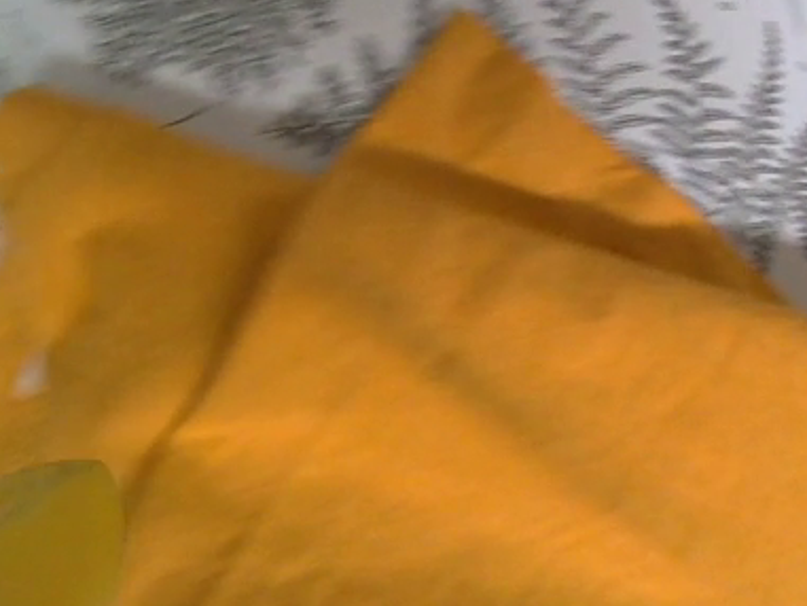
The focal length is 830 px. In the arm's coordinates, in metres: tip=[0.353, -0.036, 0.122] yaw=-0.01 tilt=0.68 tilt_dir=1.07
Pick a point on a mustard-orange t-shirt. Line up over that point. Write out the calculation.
Mustard-orange t-shirt: at (530, 384)
Spot straight below the gripper: (395, 413)
Error right in the image: about 0.029 m
Error up in the image: about 0.004 m
Image right, in the arm's axes = (cos(yaw), sin(yaw)) = (cos(-0.01), sin(-0.01)) = (1.000, -0.010)
Image up, in the arm's axes = (-sin(yaw), cos(yaw)) = (0.010, 1.000)
Move = error right * image right + error up * image up = 0.029 * (1.000, -0.010) + 0.004 * (0.010, 1.000) = (0.029, 0.004) m
New position = tip + move = (0.353, -0.036) + (0.029, 0.004) = (0.382, -0.032) m
Distance to move = sqrt(0.029^2 + 0.004^2) = 0.029 m
Lined up already (within 0.02 m)? 0.029 >= 0.02, so no
